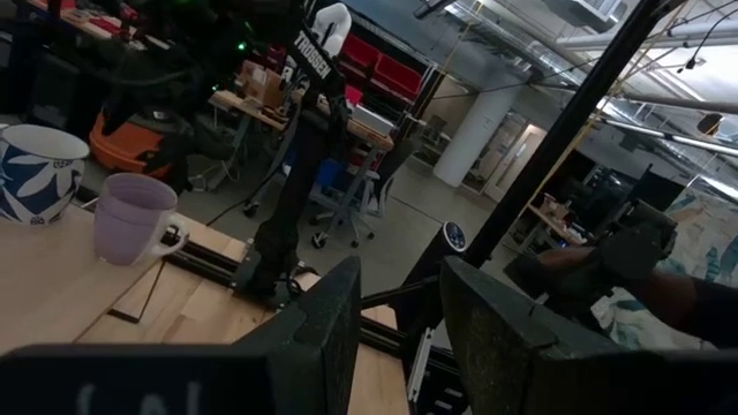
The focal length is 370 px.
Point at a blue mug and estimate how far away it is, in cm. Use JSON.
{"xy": [44, 155], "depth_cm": 43.5}
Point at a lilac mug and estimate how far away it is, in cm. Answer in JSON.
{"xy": [136, 202], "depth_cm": 50.1}
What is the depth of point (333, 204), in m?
3.119
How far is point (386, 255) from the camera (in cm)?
345.0
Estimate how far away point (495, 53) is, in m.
5.213
